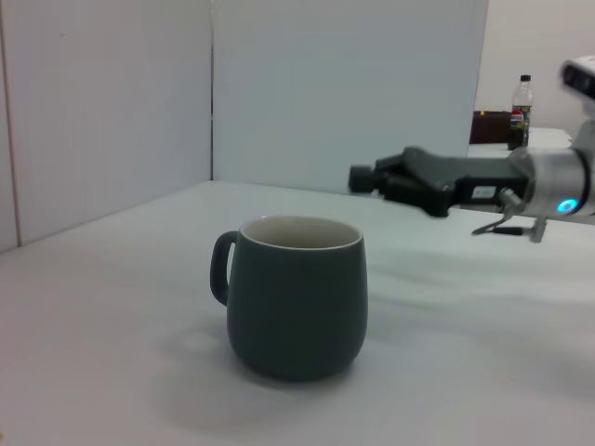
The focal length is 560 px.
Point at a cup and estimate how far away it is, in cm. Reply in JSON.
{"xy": [294, 296], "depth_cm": 33.9}
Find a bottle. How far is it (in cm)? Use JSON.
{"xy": [523, 93], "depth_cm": 180.8}
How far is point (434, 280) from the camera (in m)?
0.533
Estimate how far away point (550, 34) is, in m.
2.021
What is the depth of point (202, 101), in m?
0.843
